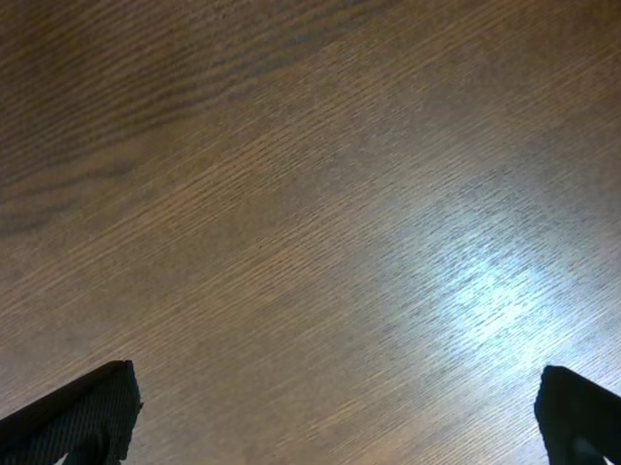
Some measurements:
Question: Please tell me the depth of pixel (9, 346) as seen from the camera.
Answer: Around 23.1 cm.

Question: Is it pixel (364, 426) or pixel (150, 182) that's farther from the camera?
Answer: I think pixel (364, 426).

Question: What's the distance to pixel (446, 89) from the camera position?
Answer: 21.4 cm, roughly.

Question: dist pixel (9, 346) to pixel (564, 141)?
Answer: Best guess: 32.3 cm.

